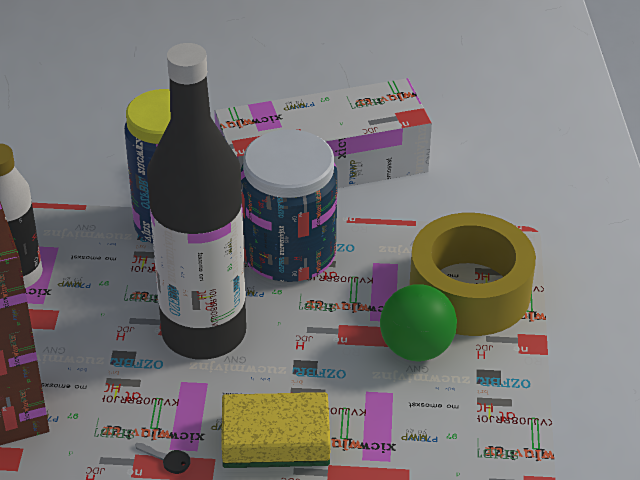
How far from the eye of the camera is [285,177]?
1.35 metres

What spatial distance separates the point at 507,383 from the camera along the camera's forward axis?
134.0 cm

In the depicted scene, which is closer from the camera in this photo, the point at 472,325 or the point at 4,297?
the point at 4,297

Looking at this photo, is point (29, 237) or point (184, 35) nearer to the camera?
point (29, 237)

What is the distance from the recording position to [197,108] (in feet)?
3.93

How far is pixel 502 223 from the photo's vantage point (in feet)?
4.66

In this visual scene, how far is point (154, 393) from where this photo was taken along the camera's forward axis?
4.360ft

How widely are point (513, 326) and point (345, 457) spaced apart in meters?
0.21

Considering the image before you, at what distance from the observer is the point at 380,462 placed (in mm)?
1276

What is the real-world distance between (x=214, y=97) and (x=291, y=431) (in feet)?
1.60

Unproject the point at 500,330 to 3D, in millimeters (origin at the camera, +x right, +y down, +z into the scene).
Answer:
(161, 81, 1384)

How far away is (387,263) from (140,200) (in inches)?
9.31

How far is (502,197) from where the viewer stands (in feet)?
4.98

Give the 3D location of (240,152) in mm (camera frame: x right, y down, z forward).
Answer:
(-75, -83, 1465)

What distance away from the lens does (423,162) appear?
60.36 inches

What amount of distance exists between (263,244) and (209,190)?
0.577 feet

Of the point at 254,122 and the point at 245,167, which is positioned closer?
the point at 245,167

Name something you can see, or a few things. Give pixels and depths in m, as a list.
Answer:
- box [350, 124]: 1.497 m
- key [168, 459]: 1.272 m
